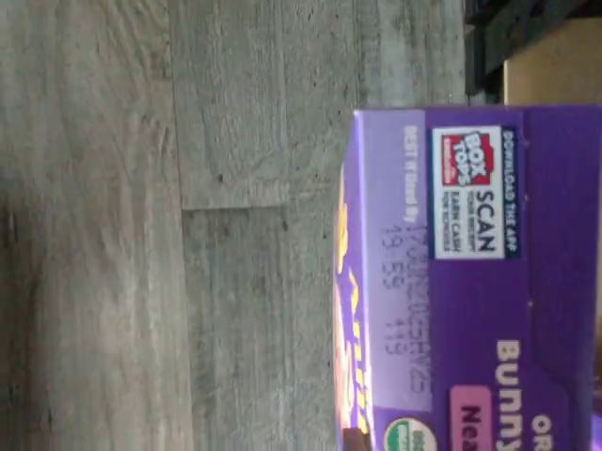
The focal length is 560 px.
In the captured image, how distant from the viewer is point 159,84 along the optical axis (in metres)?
0.438

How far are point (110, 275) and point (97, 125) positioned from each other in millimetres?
116

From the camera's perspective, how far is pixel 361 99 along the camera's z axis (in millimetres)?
442

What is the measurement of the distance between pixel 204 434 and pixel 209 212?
6.81 inches

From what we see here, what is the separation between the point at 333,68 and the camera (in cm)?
44.1

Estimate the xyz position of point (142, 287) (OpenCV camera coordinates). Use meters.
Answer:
(-0.129, 0.041, 0.442)

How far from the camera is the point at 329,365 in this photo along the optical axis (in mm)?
446

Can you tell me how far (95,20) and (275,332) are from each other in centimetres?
27.6

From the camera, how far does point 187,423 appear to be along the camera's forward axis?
1.457ft

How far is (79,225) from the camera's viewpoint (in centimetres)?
43.9

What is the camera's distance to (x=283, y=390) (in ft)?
1.463

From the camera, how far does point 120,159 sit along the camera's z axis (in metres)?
0.439

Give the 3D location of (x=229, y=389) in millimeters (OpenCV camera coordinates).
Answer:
(-63, 120, 445)

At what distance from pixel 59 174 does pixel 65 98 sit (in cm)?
5.8
